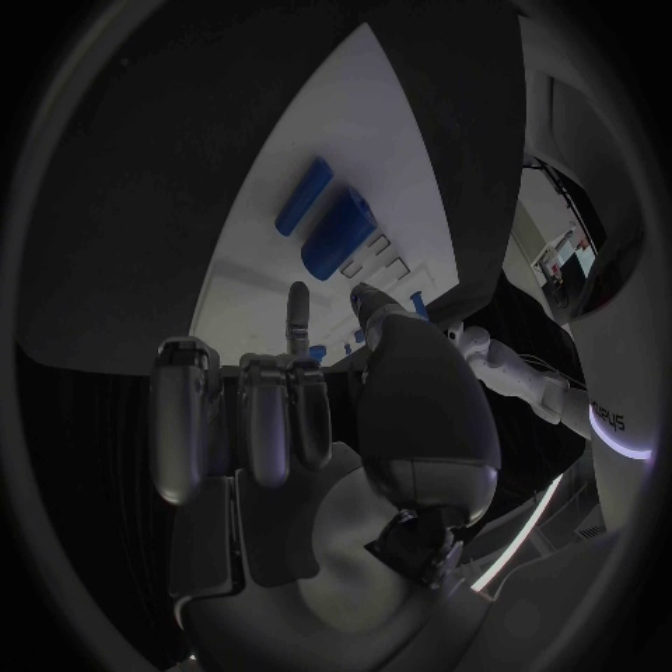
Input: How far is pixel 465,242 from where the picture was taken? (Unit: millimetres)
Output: About 228 millimetres.
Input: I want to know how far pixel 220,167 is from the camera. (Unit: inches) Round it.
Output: It's about 3 inches away.
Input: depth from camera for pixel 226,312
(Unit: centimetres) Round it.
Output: About 20 centimetres.
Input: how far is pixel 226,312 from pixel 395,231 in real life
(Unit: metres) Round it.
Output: 0.20 metres
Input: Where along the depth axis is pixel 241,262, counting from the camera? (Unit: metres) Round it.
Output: Close to 0.15 metres.
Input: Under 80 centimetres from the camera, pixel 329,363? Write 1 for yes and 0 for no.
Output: 1
